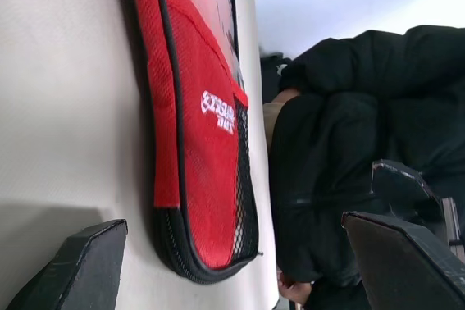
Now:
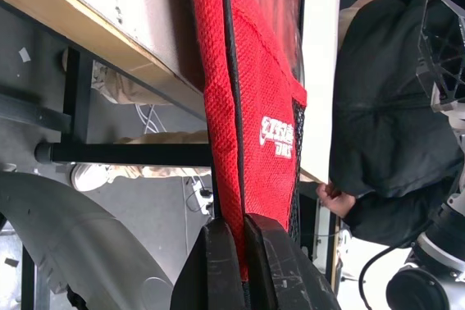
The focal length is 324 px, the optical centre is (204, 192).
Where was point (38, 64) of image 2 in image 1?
out of view
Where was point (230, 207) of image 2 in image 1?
moved
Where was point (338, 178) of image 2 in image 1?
[289, 269]
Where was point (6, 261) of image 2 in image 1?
out of view
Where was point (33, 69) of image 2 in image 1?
out of view
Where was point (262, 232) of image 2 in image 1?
on the gripper
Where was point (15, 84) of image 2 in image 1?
out of view
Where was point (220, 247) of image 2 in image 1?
on the gripper
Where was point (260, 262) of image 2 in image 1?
on the gripper
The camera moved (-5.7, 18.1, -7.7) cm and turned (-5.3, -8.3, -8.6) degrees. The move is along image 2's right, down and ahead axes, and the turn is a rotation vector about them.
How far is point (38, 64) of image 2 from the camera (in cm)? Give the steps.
Match in image 1: out of view, so can't triangulate
Depth ≈ 81.9 cm
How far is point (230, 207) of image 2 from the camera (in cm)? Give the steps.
Match in image 1: it moved, so can't triangulate
Depth ≈ 9.1 cm
